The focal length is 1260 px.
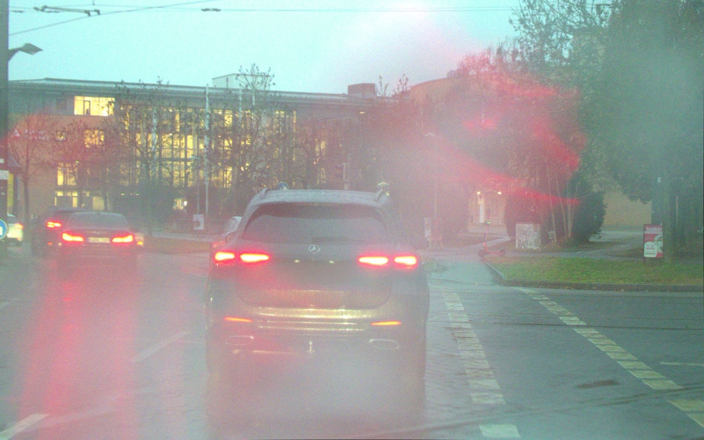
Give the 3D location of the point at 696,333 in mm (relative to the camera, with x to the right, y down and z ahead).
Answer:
(4255, 1442, 15423)

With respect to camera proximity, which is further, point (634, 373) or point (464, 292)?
point (634, 373)

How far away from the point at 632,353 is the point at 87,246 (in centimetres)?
1785

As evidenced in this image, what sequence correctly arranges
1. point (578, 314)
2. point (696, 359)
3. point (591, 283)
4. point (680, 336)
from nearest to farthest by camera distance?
1. point (696, 359)
2. point (680, 336)
3. point (578, 314)
4. point (591, 283)

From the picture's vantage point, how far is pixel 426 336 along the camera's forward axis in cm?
955

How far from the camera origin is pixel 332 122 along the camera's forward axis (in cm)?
959

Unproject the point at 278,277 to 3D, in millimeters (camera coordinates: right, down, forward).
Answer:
(-547, 464, 9586)

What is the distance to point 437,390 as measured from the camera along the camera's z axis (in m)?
9.48

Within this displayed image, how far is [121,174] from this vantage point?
35623mm

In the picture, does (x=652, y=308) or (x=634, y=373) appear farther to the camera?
(x=652, y=308)

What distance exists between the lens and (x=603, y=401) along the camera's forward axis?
9.85 meters

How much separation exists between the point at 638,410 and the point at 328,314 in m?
2.44

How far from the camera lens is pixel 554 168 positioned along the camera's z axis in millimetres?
54500

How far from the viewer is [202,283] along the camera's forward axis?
9610 mm

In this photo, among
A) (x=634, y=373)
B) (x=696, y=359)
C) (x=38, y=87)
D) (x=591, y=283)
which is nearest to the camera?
(x=634, y=373)

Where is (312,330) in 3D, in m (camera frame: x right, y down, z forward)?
(-0.28, 0.87, 9.56)

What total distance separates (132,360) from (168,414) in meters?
0.48

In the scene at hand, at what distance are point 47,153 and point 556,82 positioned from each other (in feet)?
48.4

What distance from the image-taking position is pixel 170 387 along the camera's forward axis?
951 cm

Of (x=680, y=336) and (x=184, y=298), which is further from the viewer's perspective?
(x=680, y=336)

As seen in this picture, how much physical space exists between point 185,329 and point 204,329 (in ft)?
0.45

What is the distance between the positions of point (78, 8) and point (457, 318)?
18.5m

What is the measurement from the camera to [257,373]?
9.52 m
